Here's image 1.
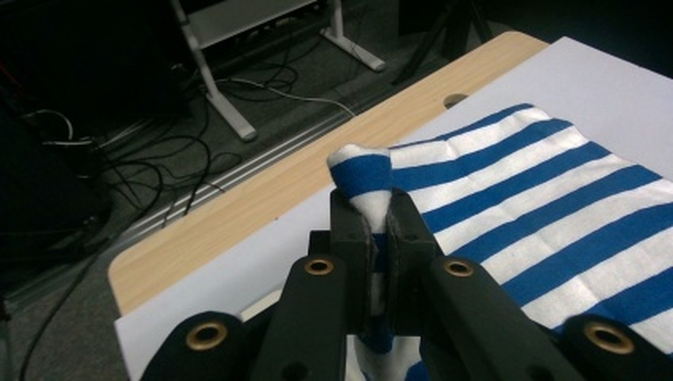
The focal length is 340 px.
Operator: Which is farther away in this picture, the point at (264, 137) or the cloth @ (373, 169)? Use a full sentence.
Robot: Of the point at (264, 137) and the cloth @ (373, 169), the one sitting further away is the point at (264, 137).
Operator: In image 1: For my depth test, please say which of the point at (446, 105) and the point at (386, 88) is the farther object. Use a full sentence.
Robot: Of the point at (446, 105) and the point at (386, 88), the one farther from the camera is the point at (386, 88).
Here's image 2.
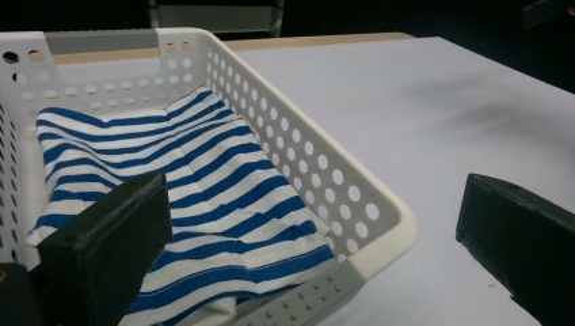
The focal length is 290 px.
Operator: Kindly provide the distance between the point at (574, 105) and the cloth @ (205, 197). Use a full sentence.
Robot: The straight-line distance between the point at (574, 105) and the cloth @ (205, 197) is 62 cm.
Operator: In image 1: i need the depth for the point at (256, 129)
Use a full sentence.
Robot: The distance between the lens and the point at (256, 129) is 148 cm.
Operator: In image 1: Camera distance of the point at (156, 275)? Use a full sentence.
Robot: The point at (156, 275) lies at roughly 41 cm from the camera.
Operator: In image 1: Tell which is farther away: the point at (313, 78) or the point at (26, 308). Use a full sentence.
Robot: Of the point at (313, 78) and the point at (26, 308), the more remote from the camera is the point at (313, 78).
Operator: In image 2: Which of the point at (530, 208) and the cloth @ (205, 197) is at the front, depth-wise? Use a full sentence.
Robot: Weighing the point at (530, 208) against the cloth @ (205, 197) for camera distance, the nearer is the point at (530, 208).
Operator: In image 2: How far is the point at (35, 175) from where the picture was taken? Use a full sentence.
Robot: The camera's distance to the point at (35, 175) comes out to 21 cm.
